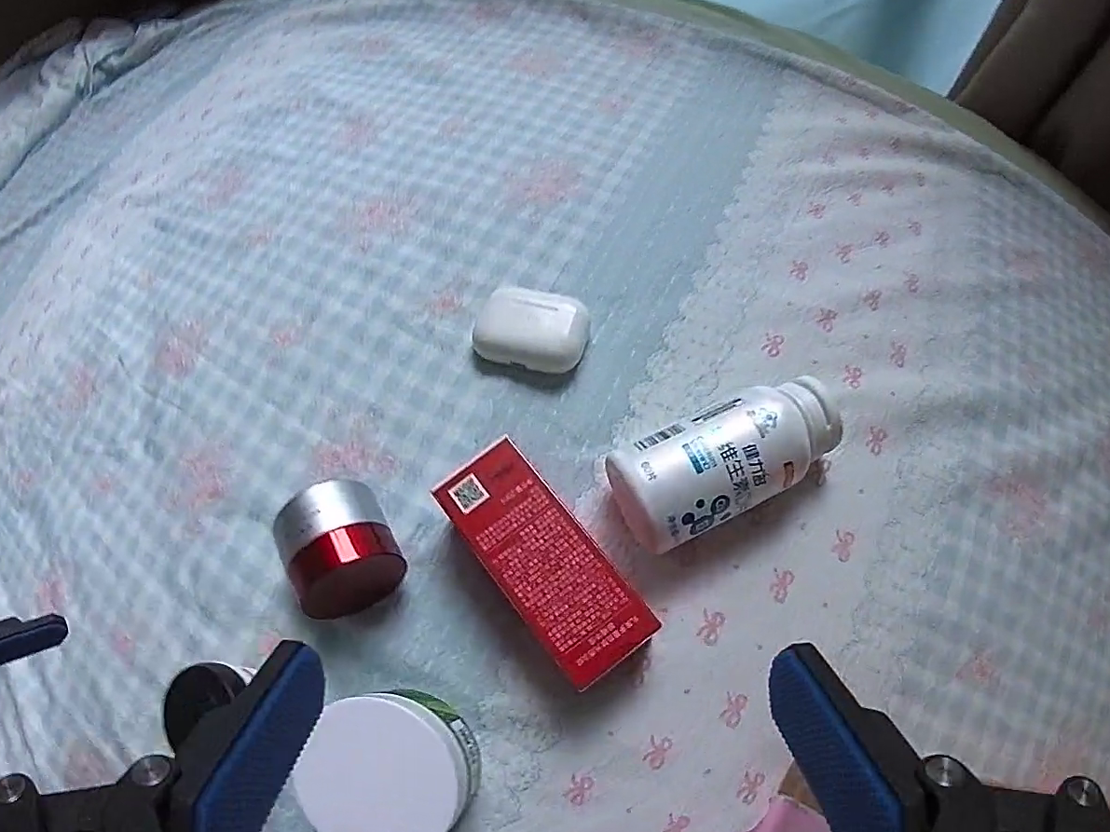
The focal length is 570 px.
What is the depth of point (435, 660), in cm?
25.2
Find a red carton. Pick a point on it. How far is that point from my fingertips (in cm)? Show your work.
Where the fingertips would meet: pixel (546, 648), depth: about 12.9 cm
Red carton: pixel (545, 561), depth: about 22.5 cm
Ahead = object depth - fingertip depth = 22.5 - 12.9 = 9.6 cm
Right of the fingertips: about 0.0 cm
Down from the fingertips: about -0.9 cm
Total distance = sqrt(ahead^2 + right^2 + down^2) = sqrt(9.6^2 + 0.0^2 + (-0.9)^2) = 9.6 cm
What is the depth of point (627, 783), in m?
0.23
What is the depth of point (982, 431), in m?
0.26
